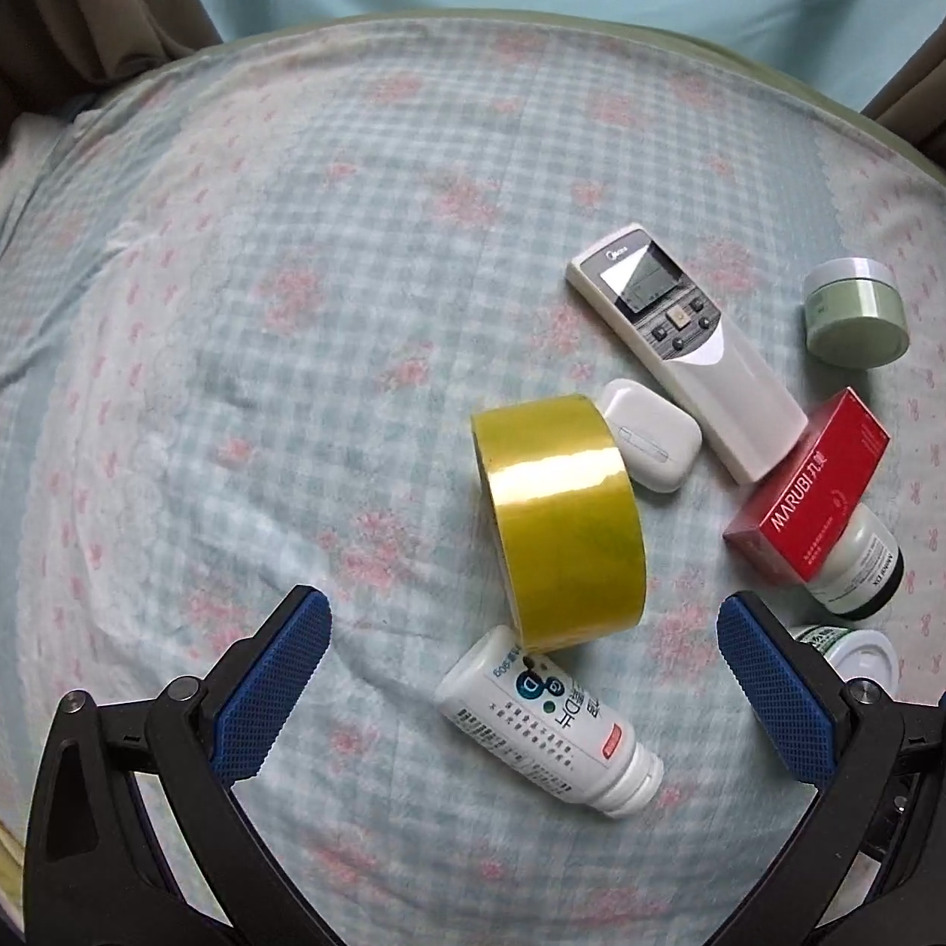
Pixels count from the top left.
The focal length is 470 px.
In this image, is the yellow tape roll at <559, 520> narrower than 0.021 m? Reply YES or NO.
NO.
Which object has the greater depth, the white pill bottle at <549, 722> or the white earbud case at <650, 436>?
The white earbud case.
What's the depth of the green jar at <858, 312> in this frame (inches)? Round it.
About 8 in.
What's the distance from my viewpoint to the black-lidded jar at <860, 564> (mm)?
About 180 mm.
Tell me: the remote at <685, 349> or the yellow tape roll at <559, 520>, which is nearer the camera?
The yellow tape roll.
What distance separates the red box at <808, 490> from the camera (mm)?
About 195 mm.
